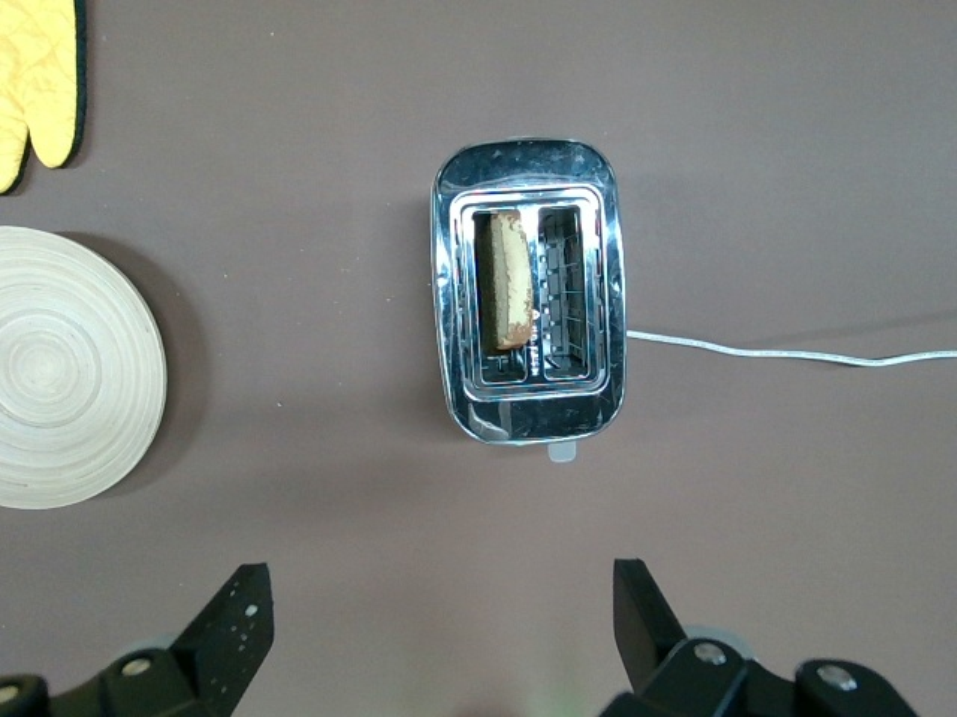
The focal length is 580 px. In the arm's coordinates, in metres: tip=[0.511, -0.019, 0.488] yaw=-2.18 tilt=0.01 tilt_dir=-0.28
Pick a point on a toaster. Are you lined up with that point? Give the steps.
Toaster: at (524, 404)
Where the gripper would land: (466, 393)
Error right in the image ≈ 0.047 m
Error up in the image ≈ -0.009 m
Image right, in the arm's axes = (cos(yaw), sin(yaw)) = (cos(-2.18), sin(-2.18)) = (-0.572, -0.820)
Image up, in the arm's axes = (-sin(yaw), cos(yaw)) = (0.820, -0.572)
Move = error right · image right + error up · image up = 0.047 · (-0.572, -0.820) + (-0.009) · (0.820, -0.572) = (-0.034, -0.033) m
Goal = tip + move = (0.511, -0.019) + (-0.034, -0.033) = (0.477, -0.052) m
Length of the move = √((-0.034)² + (-0.033)²) = 0.047 m
Lined up (within 0.02 m)? 0.047 ≥ 0.02, so no
